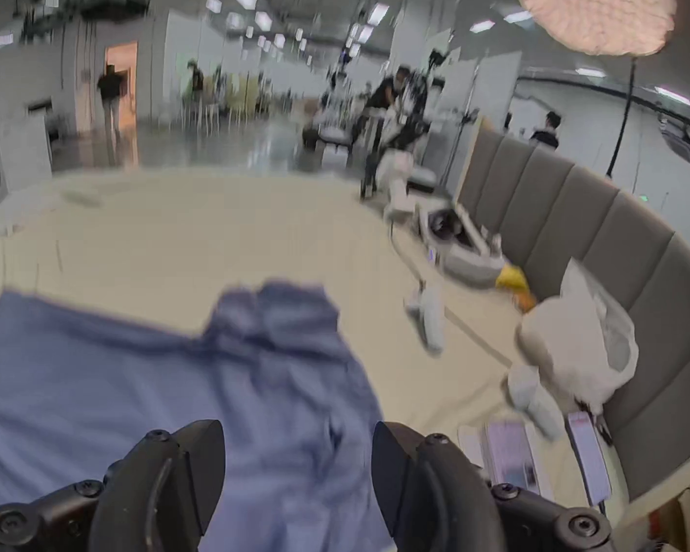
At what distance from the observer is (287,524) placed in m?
0.178

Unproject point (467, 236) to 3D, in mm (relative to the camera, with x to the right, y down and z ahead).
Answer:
(343, -113, 733)

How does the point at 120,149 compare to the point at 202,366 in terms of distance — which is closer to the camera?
the point at 202,366

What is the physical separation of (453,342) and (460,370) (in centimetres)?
5.7

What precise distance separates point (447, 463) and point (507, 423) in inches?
13.74

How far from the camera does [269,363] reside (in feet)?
1.033

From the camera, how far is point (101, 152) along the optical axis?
309.9cm

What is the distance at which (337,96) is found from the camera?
3.335 m

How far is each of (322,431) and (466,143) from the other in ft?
11.245

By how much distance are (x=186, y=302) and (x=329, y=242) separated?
13.07 inches

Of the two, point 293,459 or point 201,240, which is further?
point 201,240

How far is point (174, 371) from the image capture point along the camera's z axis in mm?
275

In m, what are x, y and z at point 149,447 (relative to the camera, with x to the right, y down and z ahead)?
(-0.058, 0.052, 0.059)

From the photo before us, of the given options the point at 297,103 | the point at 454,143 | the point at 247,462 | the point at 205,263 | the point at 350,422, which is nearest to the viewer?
the point at 247,462

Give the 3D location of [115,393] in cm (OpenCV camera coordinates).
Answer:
(-26.1, 13.2, 22.3)

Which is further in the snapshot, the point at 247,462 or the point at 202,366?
the point at 202,366

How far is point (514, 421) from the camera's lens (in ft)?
1.041

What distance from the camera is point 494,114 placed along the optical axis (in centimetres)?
217.7

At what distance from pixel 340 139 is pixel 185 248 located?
357.3 centimetres

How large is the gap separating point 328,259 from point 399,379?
11.08 inches

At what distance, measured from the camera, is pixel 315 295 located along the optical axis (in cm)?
41.8

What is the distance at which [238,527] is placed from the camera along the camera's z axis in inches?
6.41

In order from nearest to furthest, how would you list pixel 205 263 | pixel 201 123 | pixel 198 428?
pixel 198 428
pixel 205 263
pixel 201 123
